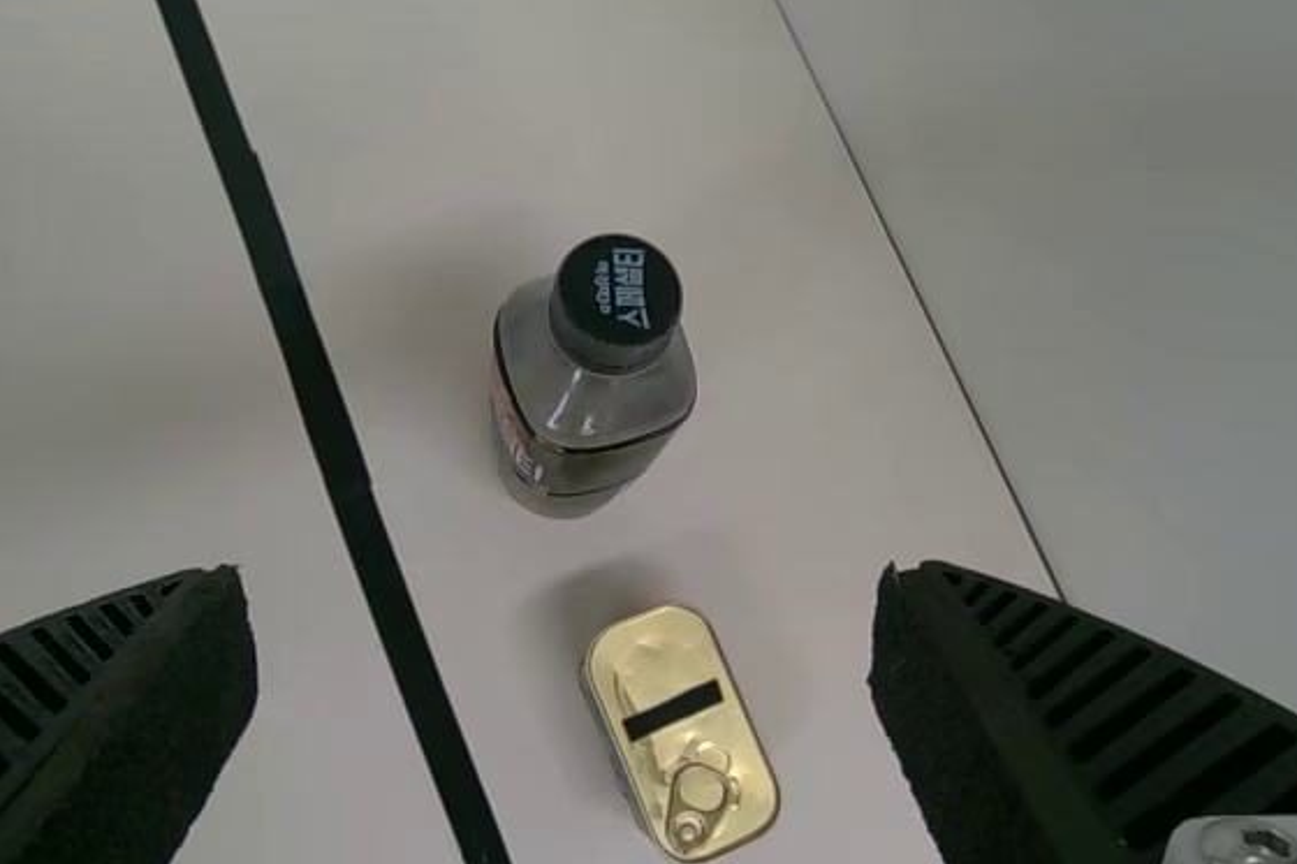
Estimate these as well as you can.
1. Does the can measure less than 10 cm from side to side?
yes
